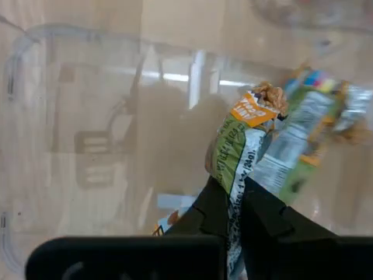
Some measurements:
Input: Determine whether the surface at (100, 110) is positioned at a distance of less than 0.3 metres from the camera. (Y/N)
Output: Y
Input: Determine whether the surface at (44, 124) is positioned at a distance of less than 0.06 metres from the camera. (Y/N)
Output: N
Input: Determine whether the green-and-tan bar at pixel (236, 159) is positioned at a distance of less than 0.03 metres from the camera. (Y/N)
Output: N
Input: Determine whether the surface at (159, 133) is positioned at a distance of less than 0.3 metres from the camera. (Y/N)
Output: Y
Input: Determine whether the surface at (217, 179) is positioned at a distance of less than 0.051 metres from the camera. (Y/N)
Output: N
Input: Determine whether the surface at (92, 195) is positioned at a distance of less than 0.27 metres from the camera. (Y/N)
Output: Y
